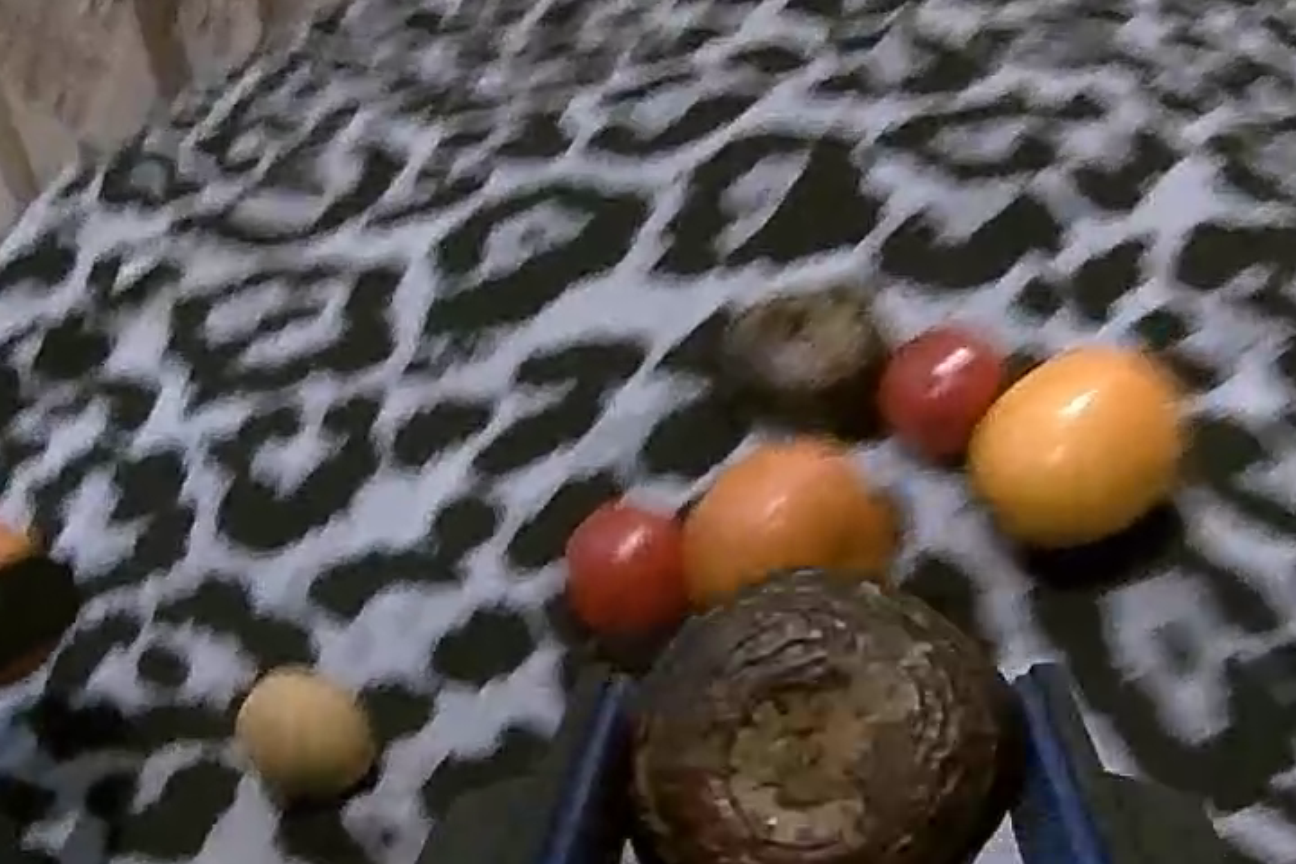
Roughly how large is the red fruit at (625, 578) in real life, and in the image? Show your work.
Real span ≈ 2.6 cm
Endpoints: (620, 500), (629, 635)
Apparent span = √((629 − 620)² + (635 − 500)²) = 135 px
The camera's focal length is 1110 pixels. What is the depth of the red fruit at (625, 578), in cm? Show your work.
Distance = focal length × real span / apparent span = 1110 × 2.6 / 135 = 21.4 cm
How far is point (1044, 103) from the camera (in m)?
0.347
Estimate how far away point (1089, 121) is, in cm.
33.5
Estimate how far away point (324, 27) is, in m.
0.505
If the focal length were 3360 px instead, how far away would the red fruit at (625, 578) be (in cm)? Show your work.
Distance = focal length × real span / apparent span = 3360 × 2.6 / 135 = 64.7 cm
